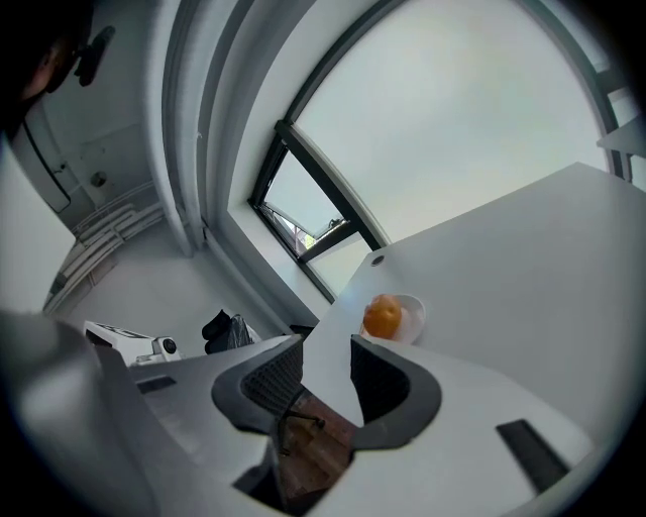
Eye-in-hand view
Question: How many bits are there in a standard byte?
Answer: Eight bits

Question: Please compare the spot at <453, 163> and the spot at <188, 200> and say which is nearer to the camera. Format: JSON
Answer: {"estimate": "spot at <453, 163>"}

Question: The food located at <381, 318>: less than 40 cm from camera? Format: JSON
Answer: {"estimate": true}

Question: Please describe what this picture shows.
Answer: A wide-angle view shows a room with pale desks, dark-backed chairs, an orange item on a white plate, and large dark-framed windows.

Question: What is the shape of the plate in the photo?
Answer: Round

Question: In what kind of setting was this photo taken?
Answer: An office-like room

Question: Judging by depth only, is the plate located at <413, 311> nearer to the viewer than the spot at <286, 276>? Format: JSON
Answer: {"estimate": true}

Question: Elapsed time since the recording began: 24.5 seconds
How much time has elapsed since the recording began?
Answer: 24.5 seconds

